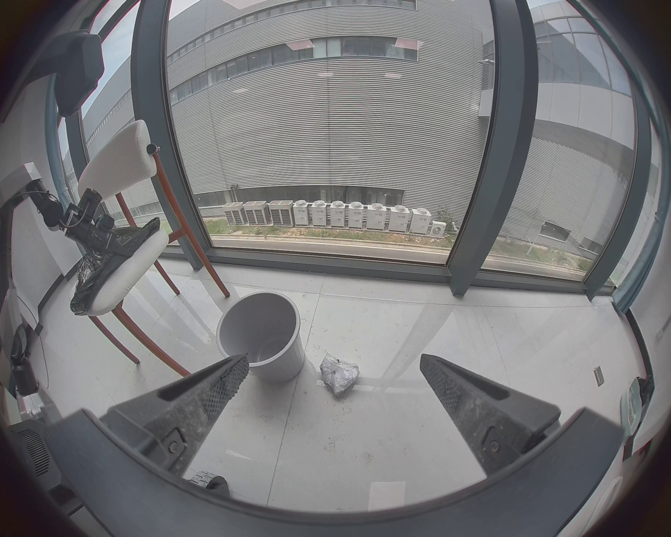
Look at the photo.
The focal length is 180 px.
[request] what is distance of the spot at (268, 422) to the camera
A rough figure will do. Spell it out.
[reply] Forty-three centimetres.
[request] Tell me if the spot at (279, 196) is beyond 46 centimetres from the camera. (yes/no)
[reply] Yes.
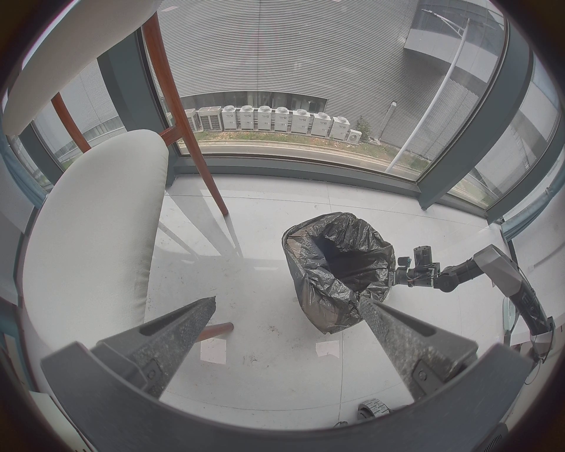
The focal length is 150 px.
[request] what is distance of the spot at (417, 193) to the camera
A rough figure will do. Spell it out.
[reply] Seventy-five centimetres.
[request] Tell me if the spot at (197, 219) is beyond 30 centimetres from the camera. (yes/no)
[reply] Yes.
